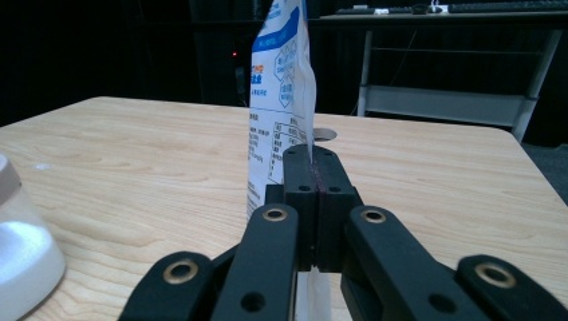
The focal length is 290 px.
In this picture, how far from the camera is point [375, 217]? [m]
Point [375, 217] sits about 0.075 metres away.
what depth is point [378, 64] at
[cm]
154.9 centimetres from the camera.
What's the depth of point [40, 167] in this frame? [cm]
It's about 37.0 centimetres away.
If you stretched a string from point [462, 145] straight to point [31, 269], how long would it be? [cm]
Estimated: 44.0 centimetres.
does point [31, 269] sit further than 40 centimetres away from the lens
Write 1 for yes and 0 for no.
0
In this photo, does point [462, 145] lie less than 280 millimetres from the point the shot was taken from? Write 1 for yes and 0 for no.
0
